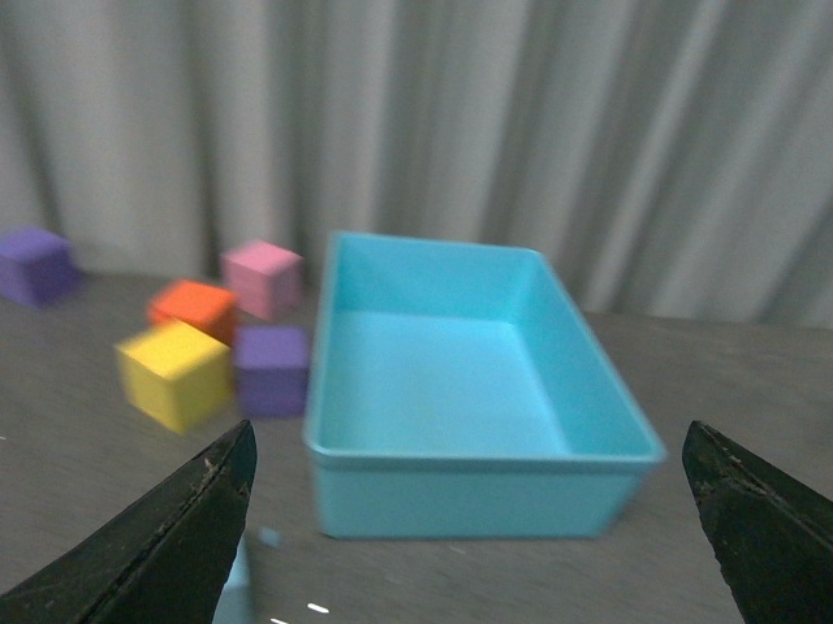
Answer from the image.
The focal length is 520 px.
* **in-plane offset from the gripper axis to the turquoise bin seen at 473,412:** 5 centimeters to the right, 26 centimeters down
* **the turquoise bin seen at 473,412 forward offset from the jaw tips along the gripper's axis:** 32 centimeters
